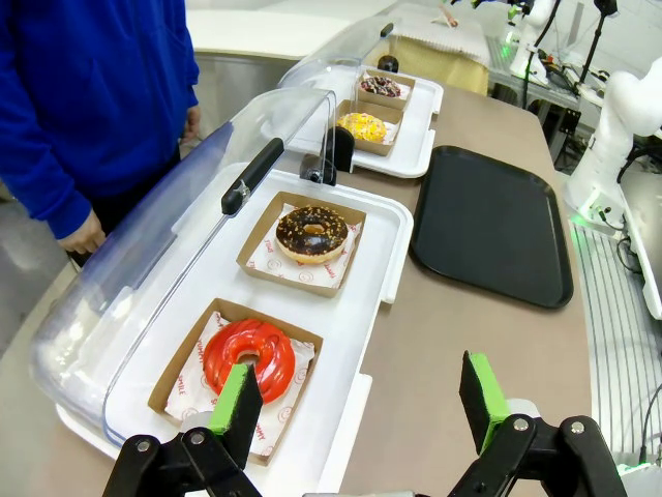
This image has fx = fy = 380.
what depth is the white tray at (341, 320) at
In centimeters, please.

Roughly 43.2 cm.

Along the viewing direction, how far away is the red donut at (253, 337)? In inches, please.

Roughly 14.3 in.

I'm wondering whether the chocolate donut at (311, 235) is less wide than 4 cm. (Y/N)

N.

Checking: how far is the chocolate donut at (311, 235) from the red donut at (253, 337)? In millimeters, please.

Roughly 169 mm.

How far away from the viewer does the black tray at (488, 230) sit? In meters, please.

Roughly 0.564 m.

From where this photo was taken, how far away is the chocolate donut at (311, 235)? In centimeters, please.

Roughly 48.4 cm.

